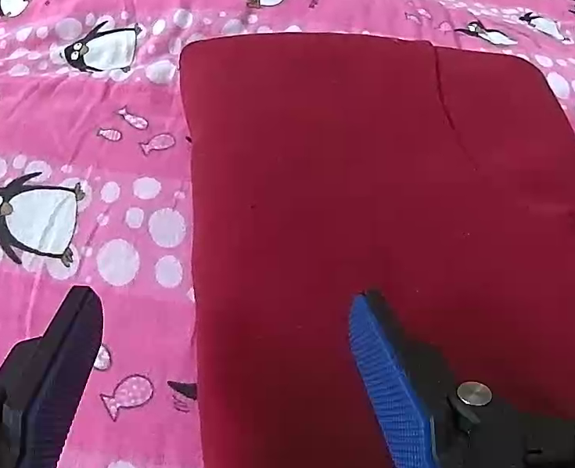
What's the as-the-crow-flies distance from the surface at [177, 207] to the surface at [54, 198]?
6.0 cm
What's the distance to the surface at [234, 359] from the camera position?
13.3 cm
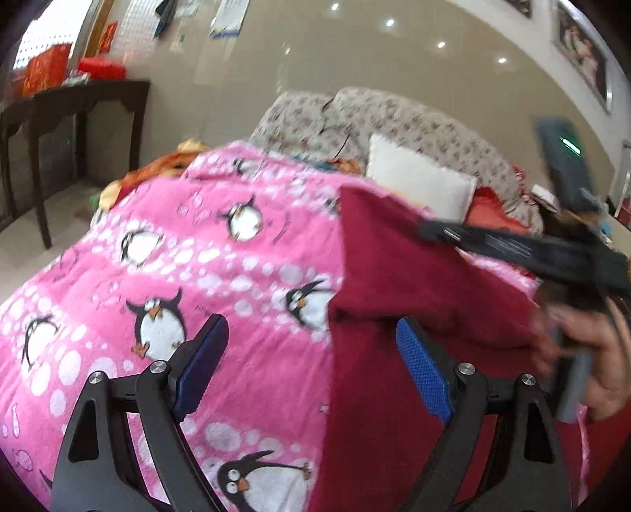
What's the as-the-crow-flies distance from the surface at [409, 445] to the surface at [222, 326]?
13.4 cm
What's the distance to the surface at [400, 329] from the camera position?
10.9 cm
